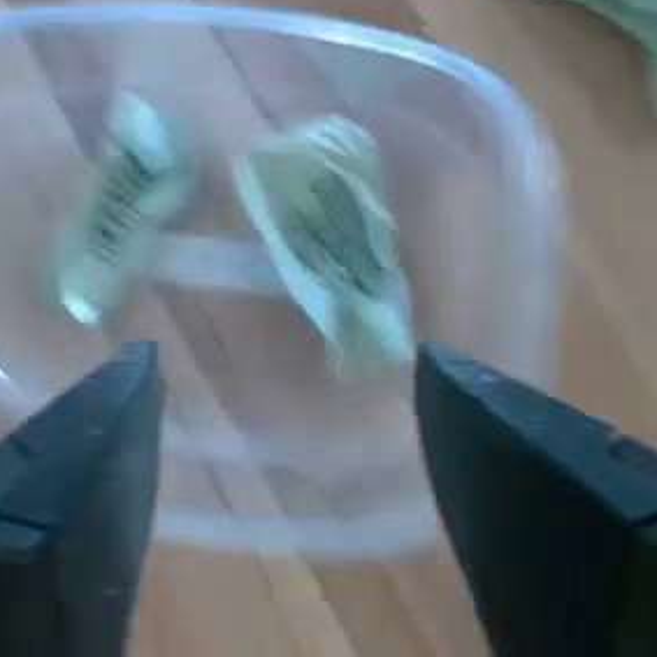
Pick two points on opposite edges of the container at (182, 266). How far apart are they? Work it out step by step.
True size: about 13.1 cm
Opposite edges: (157, 528), (207, 6)
Apparent size = sqrt((207 - 157)^2 + (528 - 6)^2) = 524 px
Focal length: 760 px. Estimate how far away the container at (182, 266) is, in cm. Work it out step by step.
Distance = focal length * true size / apparent size = 760 * 13.1 / 524 = 19.0 cm
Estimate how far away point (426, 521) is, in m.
0.172
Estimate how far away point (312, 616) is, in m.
0.178
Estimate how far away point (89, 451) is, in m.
0.073
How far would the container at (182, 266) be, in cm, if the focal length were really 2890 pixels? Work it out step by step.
Distance = focal length * true size / apparent size = 2890 * 13.1 / 524 = 72.2 cm
